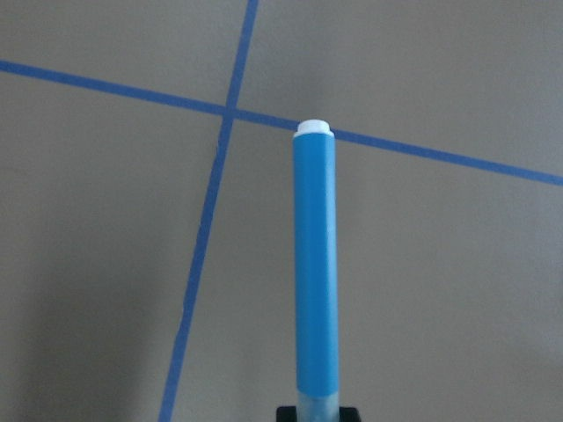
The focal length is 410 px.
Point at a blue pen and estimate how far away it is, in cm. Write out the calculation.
Position in the image: (316, 263)
Edges: (295, 271), (336, 270)
Apparent size = √((336 - 295)² + (271 - 270)²) = 41 px
Actual size ≈ 1.4 cm
Distance = focal length × actual size / apparent size = 410 × 1.4 / 41 = 14.0 cm
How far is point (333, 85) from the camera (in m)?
0.40
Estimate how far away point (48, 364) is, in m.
0.33
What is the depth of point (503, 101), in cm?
42.8
